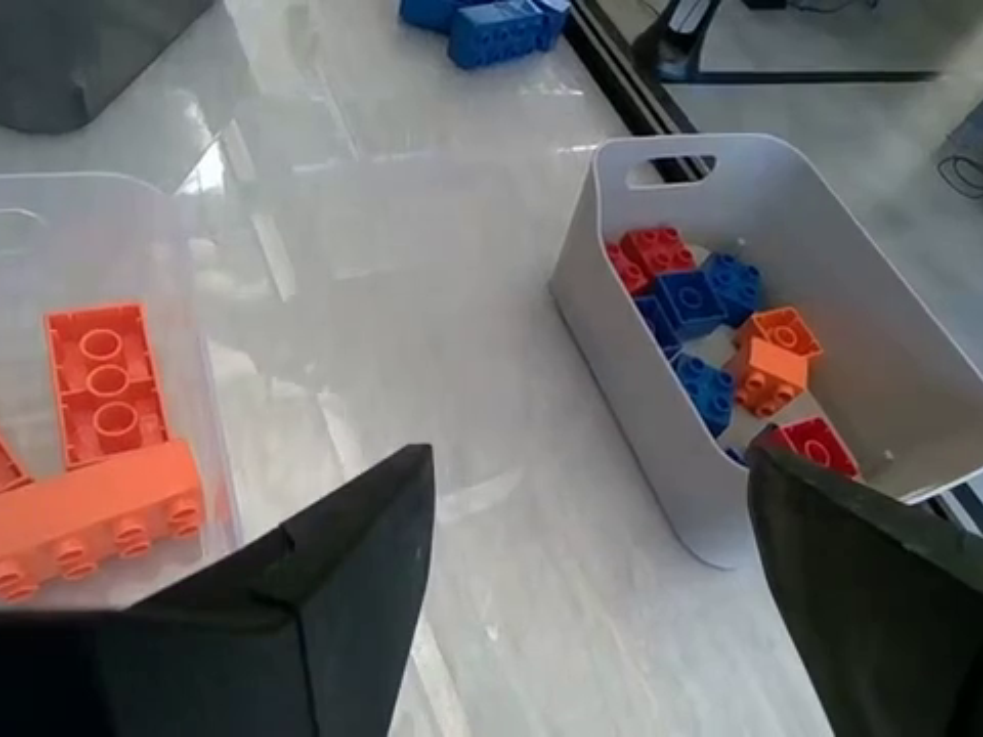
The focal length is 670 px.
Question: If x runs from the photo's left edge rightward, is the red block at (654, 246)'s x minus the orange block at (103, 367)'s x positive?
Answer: Yes.

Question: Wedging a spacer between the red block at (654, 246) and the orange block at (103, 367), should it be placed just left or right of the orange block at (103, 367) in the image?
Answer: Right.

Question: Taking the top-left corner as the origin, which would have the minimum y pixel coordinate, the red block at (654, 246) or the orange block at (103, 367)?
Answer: The red block.

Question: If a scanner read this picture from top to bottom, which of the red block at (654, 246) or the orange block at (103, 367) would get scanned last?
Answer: The orange block.

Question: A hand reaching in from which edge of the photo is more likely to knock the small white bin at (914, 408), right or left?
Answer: Right.

